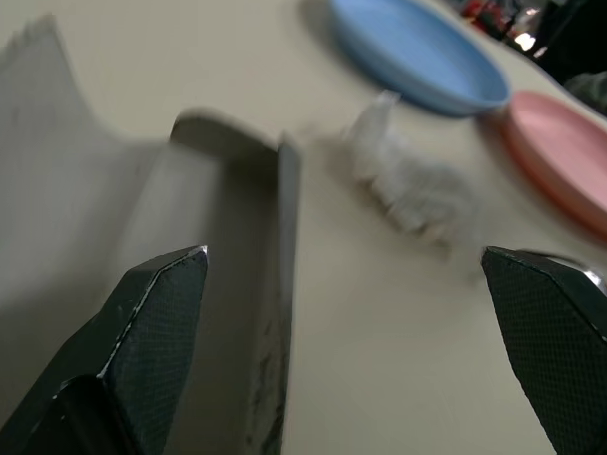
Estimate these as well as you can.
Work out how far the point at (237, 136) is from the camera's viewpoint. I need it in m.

approx. 0.169 m

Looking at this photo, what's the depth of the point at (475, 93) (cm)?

approx. 37.9 cm

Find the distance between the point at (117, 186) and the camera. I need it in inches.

approx. 6.2 in

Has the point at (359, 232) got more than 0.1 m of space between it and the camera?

yep

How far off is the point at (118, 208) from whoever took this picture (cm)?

approx. 15.2 cm

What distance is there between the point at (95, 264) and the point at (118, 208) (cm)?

approx. 2.7 cm

